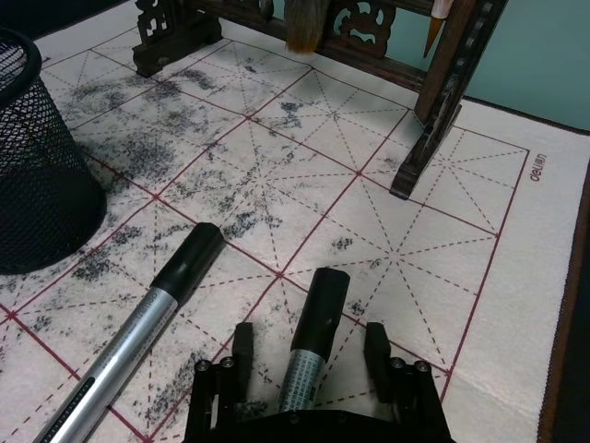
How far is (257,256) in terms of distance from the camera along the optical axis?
214mm

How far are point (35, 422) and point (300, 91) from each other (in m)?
0.283

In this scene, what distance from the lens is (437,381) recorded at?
0.173 metres

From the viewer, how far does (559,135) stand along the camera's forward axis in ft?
0.951

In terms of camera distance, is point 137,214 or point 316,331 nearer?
point 316,331

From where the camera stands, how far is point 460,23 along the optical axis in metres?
0.196

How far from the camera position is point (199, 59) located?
0.347 m

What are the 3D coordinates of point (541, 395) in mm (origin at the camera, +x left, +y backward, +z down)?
(-117, -169, 82)

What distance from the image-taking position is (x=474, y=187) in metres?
0.253

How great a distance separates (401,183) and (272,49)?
0.212 meters

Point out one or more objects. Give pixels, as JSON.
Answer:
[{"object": "black wire-mesh pen holder", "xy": [37, 166]}]

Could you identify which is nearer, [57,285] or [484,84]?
[57,285]

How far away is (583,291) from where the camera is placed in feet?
0.663

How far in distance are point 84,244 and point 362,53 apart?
217 millimetres

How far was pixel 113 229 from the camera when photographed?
0.726ft

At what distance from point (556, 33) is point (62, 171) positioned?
1.146 ft

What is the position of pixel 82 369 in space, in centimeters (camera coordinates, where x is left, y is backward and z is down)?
(10.0, -17.0, 7.0)

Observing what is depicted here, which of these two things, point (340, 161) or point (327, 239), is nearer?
point (327, 239)
